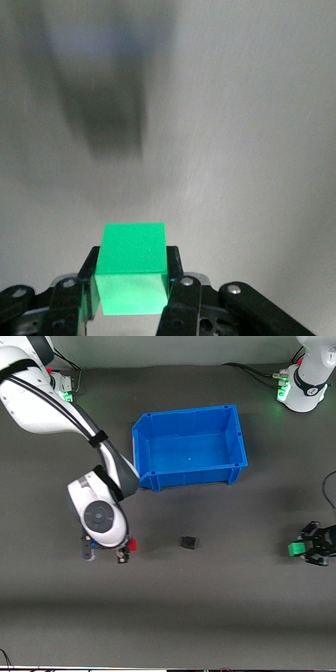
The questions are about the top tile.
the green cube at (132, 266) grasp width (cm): 3.4
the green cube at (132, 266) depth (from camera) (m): 0.130
